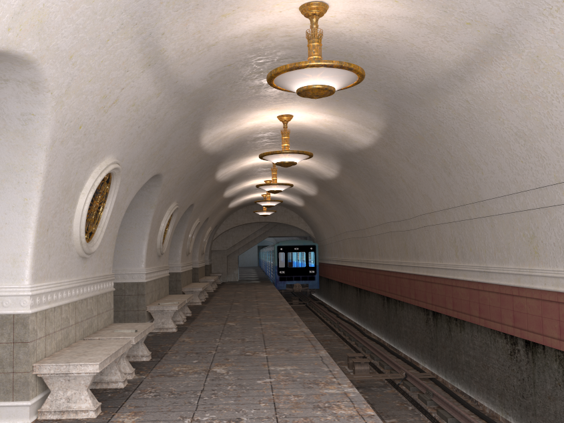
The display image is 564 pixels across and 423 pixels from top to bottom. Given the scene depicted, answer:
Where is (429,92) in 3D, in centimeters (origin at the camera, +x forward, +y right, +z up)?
(773, 190, 154)

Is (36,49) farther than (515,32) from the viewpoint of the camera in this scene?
No

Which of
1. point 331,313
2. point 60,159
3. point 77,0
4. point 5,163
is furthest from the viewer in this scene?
point 331,313

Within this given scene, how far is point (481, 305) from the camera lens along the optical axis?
30.4 feet

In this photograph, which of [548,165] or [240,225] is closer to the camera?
[548,165]

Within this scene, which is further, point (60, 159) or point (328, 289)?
point (328, 289)

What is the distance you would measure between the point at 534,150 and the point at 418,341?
7295 mm

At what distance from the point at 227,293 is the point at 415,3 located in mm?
17621

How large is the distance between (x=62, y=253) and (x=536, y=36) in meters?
5.08

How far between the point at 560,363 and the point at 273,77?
4794mm

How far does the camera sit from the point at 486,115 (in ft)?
23.5

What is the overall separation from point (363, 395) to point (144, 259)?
4.82 meters

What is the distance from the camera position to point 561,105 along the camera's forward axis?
19.1ft

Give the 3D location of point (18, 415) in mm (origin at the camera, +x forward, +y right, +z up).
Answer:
(5223, -2365, -1835)

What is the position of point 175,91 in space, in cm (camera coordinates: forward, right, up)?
(721, -130, 146)

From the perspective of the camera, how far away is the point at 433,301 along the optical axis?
38.2 feet

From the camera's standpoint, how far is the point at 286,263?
94.8 ft

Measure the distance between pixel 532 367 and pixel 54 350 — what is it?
594 cm

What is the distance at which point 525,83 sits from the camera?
6.05 m

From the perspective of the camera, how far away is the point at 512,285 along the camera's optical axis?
808cm

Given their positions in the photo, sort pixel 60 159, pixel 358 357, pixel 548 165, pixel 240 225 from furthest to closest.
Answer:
1. pixel 240 225
2. pixel 358 357
3. pixel 548 165
4. pixel 60 159

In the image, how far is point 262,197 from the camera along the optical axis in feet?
87.2

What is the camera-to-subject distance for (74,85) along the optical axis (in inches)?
193
